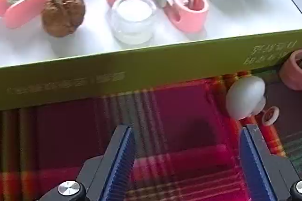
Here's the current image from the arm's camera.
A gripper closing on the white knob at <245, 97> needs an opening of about 22 millimeters.
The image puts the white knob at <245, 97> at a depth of 144 millimeters.
